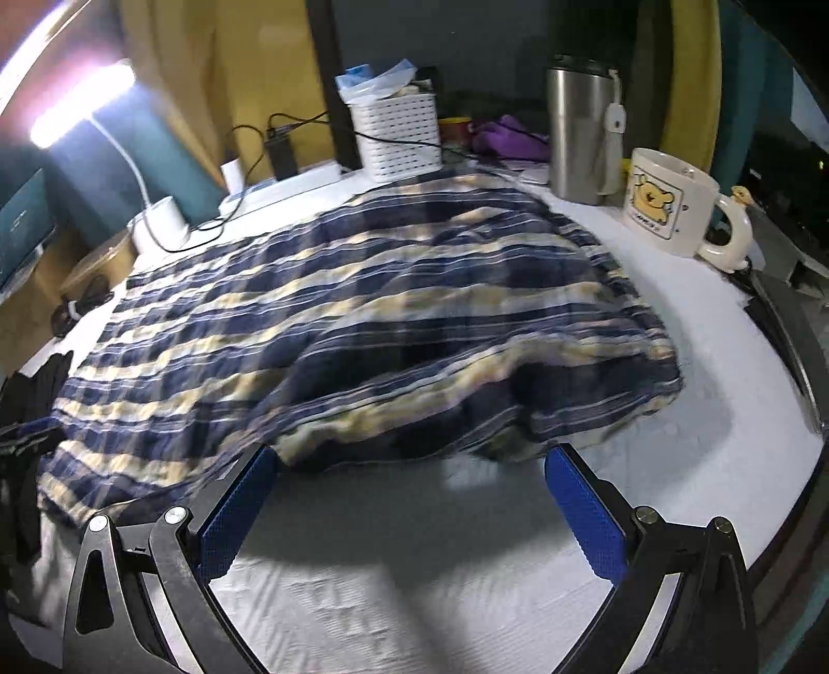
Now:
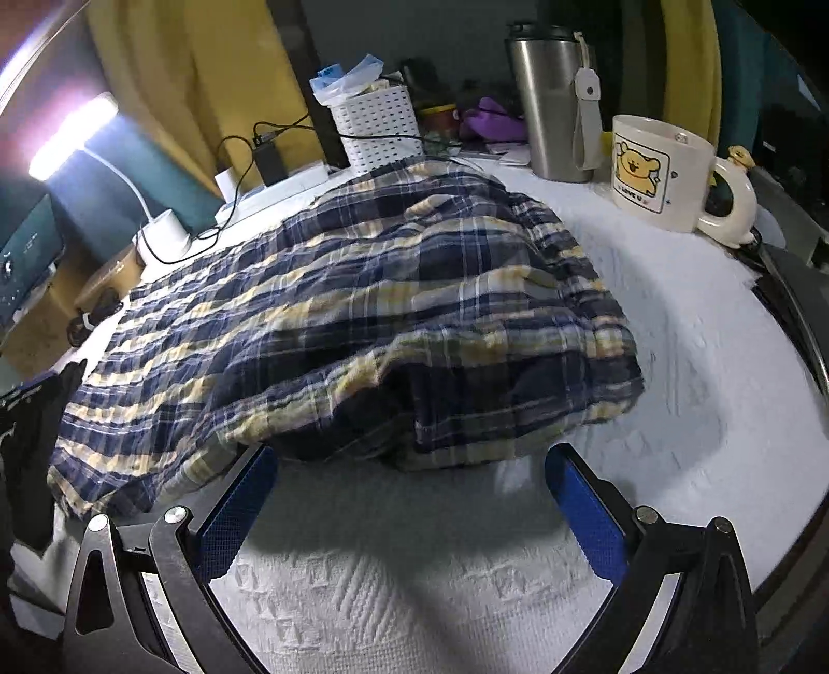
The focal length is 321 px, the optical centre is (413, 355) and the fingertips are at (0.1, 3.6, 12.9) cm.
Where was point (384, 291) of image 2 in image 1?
[478, 292]
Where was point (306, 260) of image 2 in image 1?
[355, 257]
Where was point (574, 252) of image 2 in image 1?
[619, 273]
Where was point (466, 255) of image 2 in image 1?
[545, 268]
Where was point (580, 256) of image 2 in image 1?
[624, 276]
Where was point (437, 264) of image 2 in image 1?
[522, 273]
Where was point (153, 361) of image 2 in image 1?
[170, 352]
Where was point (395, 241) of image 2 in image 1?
[468, 247]
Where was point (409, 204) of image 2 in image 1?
[456, 212]
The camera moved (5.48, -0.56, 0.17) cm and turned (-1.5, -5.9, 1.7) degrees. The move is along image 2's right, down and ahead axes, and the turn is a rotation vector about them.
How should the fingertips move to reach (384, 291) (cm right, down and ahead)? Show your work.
Same point in image 1: (478, 292)
Lens distortion: small
With the camera's turn undone = (478, 292) rotated by (1.5, 5.9, -1.7) degrees = (512, 279)
Shift in x = 512 - 384 = 128 px
Pixels from centre = 512 - 413 = 99 px
Depth = (focal length * move right - pixels from centre * move ahead) / shift = (321 * 5.48 - 99 * 0.17) / 128 = (1759.08 - 16.83) / 128 = 1742.25 / 128 = 13.6 cm
Right of the camera = (x - centre x) * depth / focal length = (384 - 413) * 13.6 / 321 = -1.2 cm
Down from the camera = (y - centre y) * depth / focal length = (291 - 355) * 13.6 / 321 = -2.7 cm
Offset = (right, down, depth) - fingertips = (-1.2, -2.7, 13.6) - (0.1, 3.6, 12.9) = (-1.3, -6.3, 0.7) cm
Is that point where the fingertips would close? no
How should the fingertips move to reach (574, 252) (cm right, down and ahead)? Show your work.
Same point in image 1: (619, 273)
Lens distortion: too large to triangulate
Estimated depth: about 14.2 cm
Right of the camera: about 8.2 cm
Down from the camera: about -5.2 cm
Offset = (right, down, depth) - fingertips = (8.2, -5.2, 14.2) - (0.1, 3.6, 12.9) = (8.1, -8.8, 1.3) cm
Is that point where the fingertips would close? no
